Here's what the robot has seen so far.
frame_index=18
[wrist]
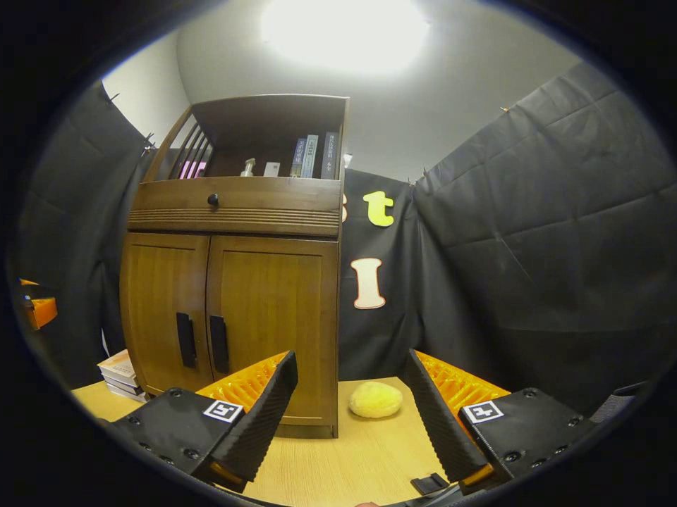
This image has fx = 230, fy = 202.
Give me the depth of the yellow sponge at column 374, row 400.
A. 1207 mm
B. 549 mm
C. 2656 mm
B.
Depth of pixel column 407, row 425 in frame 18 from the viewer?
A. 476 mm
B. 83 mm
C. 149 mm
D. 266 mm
A.
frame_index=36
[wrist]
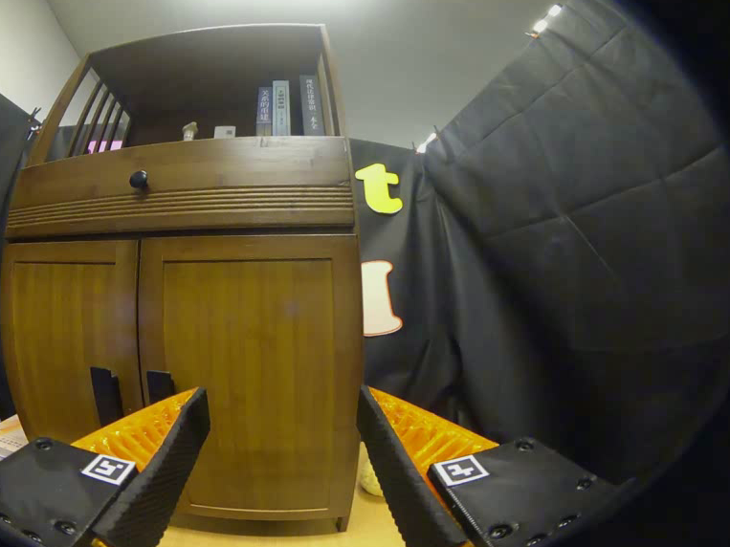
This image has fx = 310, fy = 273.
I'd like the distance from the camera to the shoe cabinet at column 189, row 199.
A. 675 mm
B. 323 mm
B.
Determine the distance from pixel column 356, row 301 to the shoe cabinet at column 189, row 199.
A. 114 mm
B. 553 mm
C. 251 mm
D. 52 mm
C.
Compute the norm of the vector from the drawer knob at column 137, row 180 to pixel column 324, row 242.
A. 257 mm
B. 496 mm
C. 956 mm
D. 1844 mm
A.
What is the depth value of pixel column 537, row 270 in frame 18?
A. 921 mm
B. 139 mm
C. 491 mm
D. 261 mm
C.
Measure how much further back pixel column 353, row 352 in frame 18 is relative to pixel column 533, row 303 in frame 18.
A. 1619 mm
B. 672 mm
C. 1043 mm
B.
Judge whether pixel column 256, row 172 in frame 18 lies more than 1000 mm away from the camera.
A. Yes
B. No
B.
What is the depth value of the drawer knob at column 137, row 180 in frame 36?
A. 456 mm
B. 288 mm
B.
